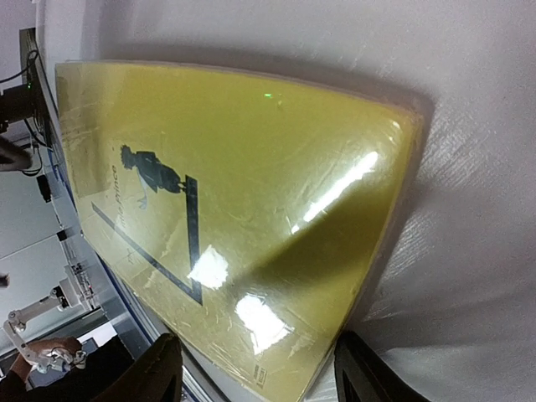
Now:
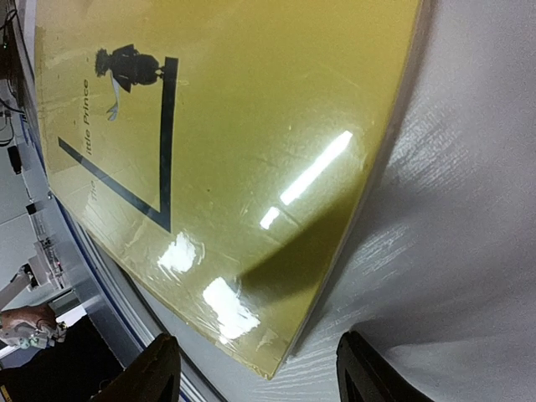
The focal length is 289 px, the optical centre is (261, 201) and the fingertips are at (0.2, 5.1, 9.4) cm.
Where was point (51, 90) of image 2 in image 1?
[80, 161]
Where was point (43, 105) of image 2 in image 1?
[73, 169]
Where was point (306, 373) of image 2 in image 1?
out of view
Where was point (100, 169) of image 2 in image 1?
[135, 242]
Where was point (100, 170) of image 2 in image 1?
[134, 242]
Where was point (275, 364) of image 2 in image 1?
out of view
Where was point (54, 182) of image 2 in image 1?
[89, 232]
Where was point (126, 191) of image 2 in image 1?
[160, 266]
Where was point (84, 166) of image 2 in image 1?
[119, 234]
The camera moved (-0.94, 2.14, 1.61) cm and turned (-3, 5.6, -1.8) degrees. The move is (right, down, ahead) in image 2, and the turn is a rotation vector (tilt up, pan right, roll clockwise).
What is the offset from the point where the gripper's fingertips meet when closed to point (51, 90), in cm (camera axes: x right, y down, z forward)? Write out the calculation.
Same point in image 1: (80, 161)
Lens distortion: too large to triangulate
Estimated depth: about 13.5 cm
Right of the camera: about -12.9 cm
Down from the camera: about -6.8 cm
From the fingertips = (right, down, depth) - fingertips = (-12.9, -6.8, 13.5) - (0.2, 5.1, 9.4) = (-13.1, -11.9, 4.1) cm
Between the fingers? no
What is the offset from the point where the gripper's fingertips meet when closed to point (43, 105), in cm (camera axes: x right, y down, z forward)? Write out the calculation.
Same point in image 1: (73, 169)
Lens distortion: too large to triangulate
Estimated depth: about 15.1 cm
Right of the camera: about -15.0 cm
Down from the camera: about -6.6 cm
From the fingertips = (right, down, depth) - fingertips = (-15.0, -6.6, 15.1) - (0.2, 5.1, 9.4) = (-15.2, -11.7, 5.7) cm
Between the fingers? no
